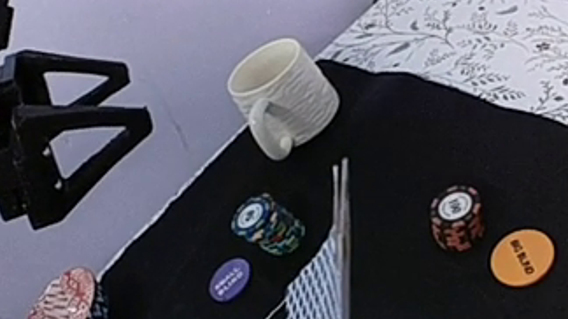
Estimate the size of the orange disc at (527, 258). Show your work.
Physical span ~ 4.6 cm
Edge pixels: (491, 258), (553, 258)
Span in pixels = 553 - 491 = 62 px
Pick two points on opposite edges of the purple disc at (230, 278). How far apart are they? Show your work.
Physical span ~ 4.7 cm
Edge pixels: (213, 297), (247, 262)
Span in pixels = sqrt((247 - 213)**2 + (297 - 262)**2) = 49 px
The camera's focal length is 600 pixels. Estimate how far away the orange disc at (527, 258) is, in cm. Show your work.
Depth = focal length * physical span / span in pixels = 600 * 4.6 / 62 = 44.5 cm
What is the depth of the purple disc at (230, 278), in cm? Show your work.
Depth = focal length * physical span / span in pixels = 600 * 4.7 / 49 = 57.6 cm
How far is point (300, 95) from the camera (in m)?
0.608
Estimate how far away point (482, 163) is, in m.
0.498
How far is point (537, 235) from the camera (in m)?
0.425
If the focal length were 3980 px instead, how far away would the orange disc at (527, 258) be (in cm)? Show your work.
Depth = focal length * physical span / span in pixels = 3980 * 4.6 / 62 = 295.3 cm
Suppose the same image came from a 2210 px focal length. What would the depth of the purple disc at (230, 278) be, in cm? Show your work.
Depth = focal length * physical span / span in pixels = 2210 * 4.7 / 49 = 212.0 cm
